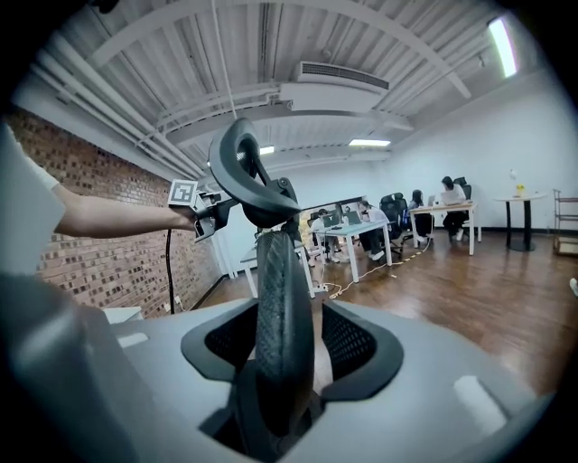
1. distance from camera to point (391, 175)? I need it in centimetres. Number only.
370.7
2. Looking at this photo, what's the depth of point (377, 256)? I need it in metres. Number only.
2.218
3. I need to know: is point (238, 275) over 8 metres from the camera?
no
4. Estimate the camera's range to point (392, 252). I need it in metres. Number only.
2.363
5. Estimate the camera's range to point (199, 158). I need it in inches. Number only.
102.0
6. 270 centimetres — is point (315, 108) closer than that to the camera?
yes
